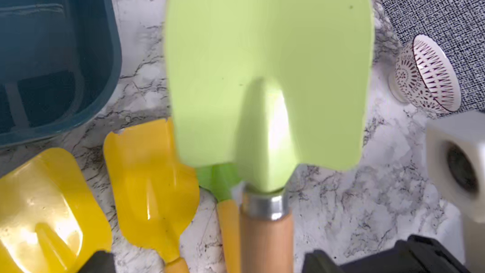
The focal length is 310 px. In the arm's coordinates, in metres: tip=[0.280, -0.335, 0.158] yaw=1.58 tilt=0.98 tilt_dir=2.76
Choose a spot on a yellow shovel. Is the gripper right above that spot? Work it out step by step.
Yellow shovel: pixel (26, 231)
Spot straight below the gripper: (100, 247)
Offset right in the image: about -0.047 m
Offset up in the image: about 0.009 m
Image right, in the arm's axes = (cos(yaw), sin(yaw)) = (cos(1.58), sin(1.58)) = (-0.009, 1.000)
Image up, in the arm's axes = (-sin(yaw), cos(yaw)) = (-1.000, -0.009)
Move = offset right * image right + offset up * image up = -0.047 * (-0.009, 1.000) + 0.009 * (-1.000, -0.009) = (-0.009, -0.047) m
New position = tip + move = (0.280, -0.335) + (-0.009, -0.047) = (0.271, -0.382) m
Length of the move = sqrt((-0.009)^2 + (-0.047)^2) = 0.048 m
Lined up (within 0.02 m)? 0.048 >= 0.02, so no
